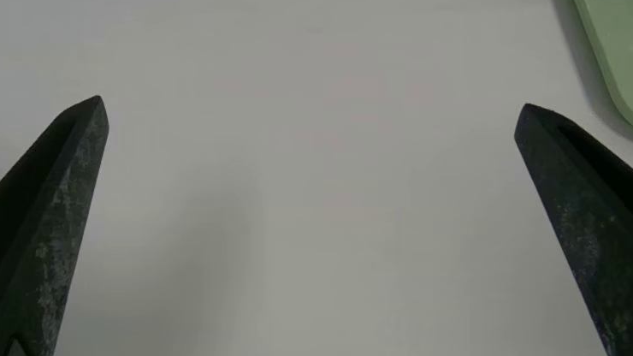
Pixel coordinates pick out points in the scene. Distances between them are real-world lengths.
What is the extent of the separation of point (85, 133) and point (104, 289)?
17.1 cm

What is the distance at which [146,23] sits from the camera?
30.5 centimetres

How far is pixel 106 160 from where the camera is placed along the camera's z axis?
0.903 ft

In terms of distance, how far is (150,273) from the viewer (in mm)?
258

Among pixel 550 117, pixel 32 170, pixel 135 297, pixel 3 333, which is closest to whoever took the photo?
pixel 3 333

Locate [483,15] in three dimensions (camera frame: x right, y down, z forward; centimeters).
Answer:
(9.6, -9.4, 31.9)

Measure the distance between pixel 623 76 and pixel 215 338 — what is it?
0.826 ft

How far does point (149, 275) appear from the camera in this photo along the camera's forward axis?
257 mm

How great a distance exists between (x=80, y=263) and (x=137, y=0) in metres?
0.155

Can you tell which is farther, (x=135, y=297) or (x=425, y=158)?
(x=425, y=158)

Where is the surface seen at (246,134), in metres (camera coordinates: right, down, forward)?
(-0.037, -0.023, 0.285)

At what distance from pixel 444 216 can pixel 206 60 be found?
5.90 inches

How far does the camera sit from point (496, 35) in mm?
315

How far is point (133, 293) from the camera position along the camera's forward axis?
9.99 inches

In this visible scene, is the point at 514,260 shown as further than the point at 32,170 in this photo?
Yes

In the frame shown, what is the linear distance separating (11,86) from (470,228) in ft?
0.828

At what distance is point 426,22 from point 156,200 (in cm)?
18.0

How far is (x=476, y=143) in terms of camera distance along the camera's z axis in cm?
29.1

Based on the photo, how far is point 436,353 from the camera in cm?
25.4

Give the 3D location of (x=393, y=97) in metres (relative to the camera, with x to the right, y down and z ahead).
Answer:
(0.040, -0.044, 0.298)

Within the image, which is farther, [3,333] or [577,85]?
[577,85]

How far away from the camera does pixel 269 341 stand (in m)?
0.251

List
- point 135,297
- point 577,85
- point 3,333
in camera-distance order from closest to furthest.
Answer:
point 3,333, point 135,297, point 577,85
